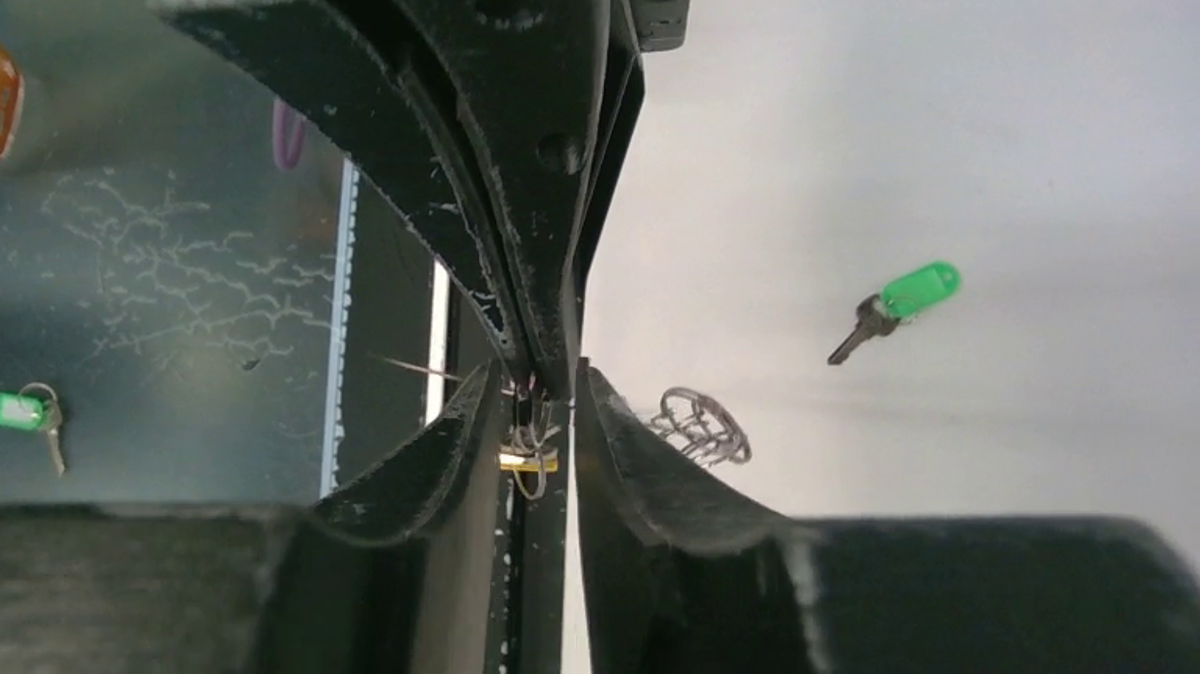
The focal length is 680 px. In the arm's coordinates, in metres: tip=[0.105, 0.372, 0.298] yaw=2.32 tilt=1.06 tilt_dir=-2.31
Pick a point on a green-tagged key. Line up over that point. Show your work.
Green-tagged key: pixel (912, 292)
Going straight down, the gripper lands at: (536, 376)
Error right in the picture ≈ 0.189 m
Error up in the picture ≈ 0.061 m
Picture right, in the arm's axes = (cos(yaw), sin(yaw)) = (cos(2.32), sin(2.32)) = (-0.681, 0.732)
Picture up, in the arm's axes = (-sin(yaw), cos(yaw)) = (-0.732, -0.681)
Move = error right × picture right + error up × picture up = 0.189 × (-0.681, 0.732) + 0.061 × (-0.732, -0.681) = (-0.173, 0.097) m
Target = tip + move = (0.105, 0.372) + (-0.173, 0.097) = (-0.068, 0.469) m
Length of the move = √((-0.173)² + 0.097²) = 0.198 m
Already lined up (within 0.02 m)? 0.198 ≥ 0.02, so no
